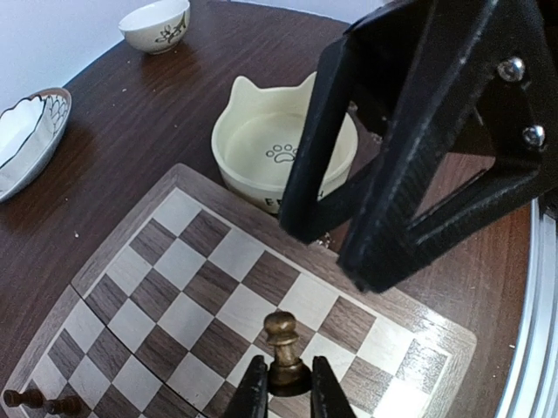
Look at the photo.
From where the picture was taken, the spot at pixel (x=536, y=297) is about 8.1 inches away.
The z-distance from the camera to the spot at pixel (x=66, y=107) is 11.5 inches.
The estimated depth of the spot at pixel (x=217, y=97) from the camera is 12.9 inches.
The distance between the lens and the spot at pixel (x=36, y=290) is 8.3 inches.
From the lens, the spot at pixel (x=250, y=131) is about 11.1 inches away.
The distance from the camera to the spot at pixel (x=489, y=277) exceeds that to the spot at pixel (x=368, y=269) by 6.3 inches.
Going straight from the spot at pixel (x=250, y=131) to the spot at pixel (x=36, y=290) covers 10.7 inches.
